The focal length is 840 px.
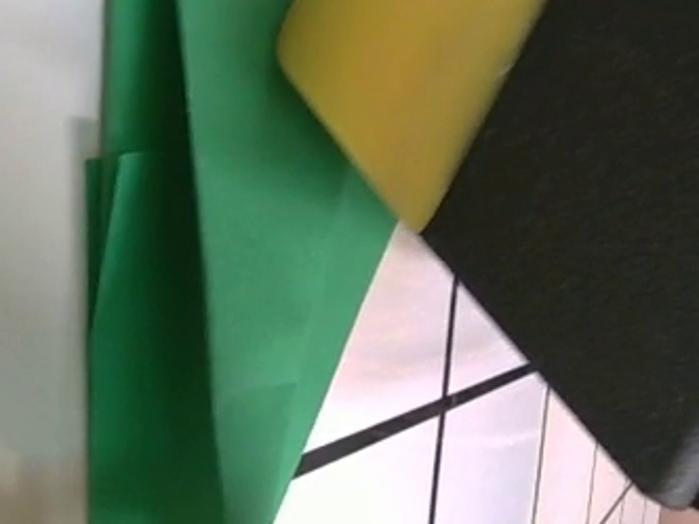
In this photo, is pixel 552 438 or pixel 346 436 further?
pixel 552 438

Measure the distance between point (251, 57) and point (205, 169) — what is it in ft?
0.055

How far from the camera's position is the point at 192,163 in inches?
4.22

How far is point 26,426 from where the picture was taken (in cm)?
8.9

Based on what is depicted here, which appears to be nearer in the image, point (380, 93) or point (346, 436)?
point (380, 93)

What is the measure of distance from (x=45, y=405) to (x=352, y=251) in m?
0.069

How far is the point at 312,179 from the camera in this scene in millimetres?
126

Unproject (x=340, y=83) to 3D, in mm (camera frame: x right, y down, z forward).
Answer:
(-1, -20, 97)

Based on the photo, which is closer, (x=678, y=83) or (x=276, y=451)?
(x=678, y=83)

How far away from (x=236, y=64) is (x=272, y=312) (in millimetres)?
37

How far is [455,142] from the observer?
0.083 m

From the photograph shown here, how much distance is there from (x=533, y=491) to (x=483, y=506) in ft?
0.186

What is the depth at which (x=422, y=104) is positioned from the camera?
85mm

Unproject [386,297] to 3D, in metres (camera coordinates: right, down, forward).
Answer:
(0.007, 0.007, 0.165)

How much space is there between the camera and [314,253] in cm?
13.2

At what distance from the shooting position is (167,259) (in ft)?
0.344

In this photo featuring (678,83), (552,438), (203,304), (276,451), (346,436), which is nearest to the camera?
(678,83)

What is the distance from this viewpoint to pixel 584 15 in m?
0.079

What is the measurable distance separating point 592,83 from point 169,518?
0.076 m

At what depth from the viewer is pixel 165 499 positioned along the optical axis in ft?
0.358

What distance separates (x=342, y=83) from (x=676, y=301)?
44 mm

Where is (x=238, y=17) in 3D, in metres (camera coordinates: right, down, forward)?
(-0.014, -0.032, 0.109)

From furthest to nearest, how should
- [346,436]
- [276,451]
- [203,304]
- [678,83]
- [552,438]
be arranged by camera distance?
[552,438]
[346,436]
[276,451]
[203,304]
[678,83]
